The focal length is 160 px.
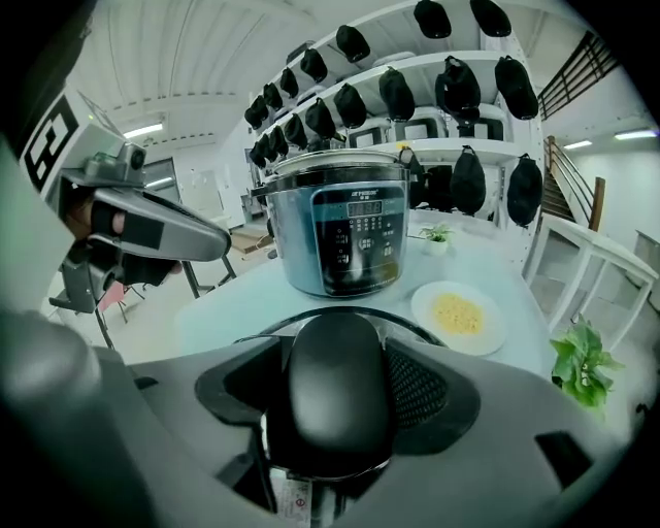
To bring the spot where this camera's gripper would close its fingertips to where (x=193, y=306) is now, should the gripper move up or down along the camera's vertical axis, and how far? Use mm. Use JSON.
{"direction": "down", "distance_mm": 41}

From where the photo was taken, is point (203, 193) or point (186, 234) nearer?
point (186, 234)

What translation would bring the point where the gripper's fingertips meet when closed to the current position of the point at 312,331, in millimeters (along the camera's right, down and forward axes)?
(-2, -10, -13)

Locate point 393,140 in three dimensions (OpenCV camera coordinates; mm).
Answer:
(374, -704, 714)

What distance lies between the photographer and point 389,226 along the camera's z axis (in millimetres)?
180

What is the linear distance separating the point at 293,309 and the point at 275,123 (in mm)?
1450

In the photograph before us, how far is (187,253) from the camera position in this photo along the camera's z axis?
8.7 cm

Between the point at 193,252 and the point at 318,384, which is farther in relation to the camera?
the point at 193,252

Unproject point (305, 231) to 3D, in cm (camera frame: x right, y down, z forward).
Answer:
(-2.7, -4.0, 18.7)

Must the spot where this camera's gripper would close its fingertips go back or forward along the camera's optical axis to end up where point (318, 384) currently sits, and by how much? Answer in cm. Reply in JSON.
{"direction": "back", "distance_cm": 4.0}

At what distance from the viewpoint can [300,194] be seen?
6.66 inches

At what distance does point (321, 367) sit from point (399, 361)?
4.1 centimetres

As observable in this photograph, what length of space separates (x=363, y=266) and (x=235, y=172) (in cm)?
498.6

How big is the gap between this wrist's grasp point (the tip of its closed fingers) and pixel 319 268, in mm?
108

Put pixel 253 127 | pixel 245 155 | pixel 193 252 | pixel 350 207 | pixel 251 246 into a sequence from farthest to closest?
pixel 245 155 > pixel 251 246 > pixel 253 127 > pixel 350 207 > pixel 193 252

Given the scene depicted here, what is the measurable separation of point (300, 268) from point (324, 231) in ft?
0.245

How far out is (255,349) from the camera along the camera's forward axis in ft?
0.224

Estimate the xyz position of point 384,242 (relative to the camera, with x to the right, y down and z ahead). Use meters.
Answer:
(0.070, -0.026, 0.187)

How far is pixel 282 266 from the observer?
15.43 inches

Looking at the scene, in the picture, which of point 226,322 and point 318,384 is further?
point 226,322

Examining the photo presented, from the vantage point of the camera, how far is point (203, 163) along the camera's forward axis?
2903mm

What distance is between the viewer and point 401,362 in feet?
0.217

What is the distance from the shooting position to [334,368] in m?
0.072

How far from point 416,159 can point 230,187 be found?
456.9 cm

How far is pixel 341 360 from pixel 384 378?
0.084 feet

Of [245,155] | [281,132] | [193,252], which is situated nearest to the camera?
[193,252]

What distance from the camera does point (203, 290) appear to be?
1550 mm
